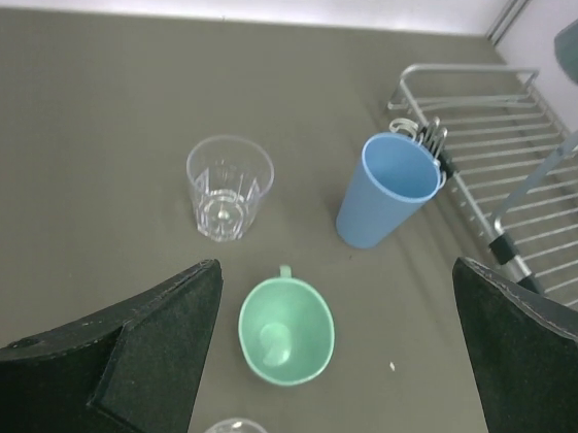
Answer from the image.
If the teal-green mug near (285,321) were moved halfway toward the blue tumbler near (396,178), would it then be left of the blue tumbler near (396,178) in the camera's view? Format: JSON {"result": "yes"}
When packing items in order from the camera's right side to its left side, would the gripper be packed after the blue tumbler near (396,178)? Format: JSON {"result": "yes"}
